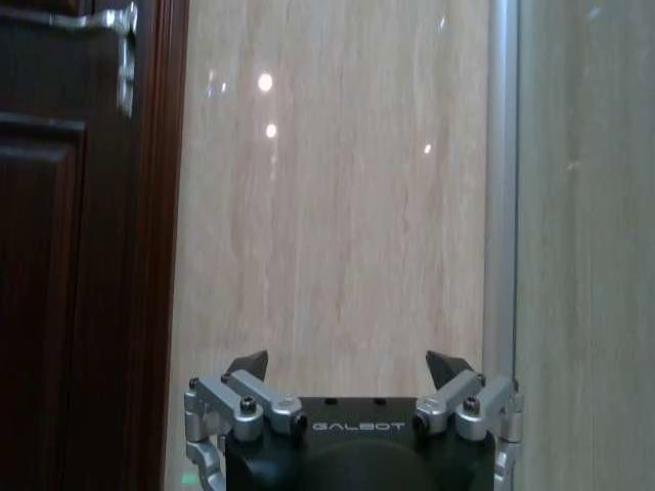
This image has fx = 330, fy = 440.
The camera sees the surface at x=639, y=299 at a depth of 598 mm.
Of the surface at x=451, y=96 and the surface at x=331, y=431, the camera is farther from the surface at x=451, y=96.
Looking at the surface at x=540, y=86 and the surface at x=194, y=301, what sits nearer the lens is the surface at x=194, y=301.
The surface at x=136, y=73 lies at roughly 486 mm from the camera.
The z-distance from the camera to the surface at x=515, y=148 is 532 mm.
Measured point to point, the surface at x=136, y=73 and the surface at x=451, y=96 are 501 mm apart.
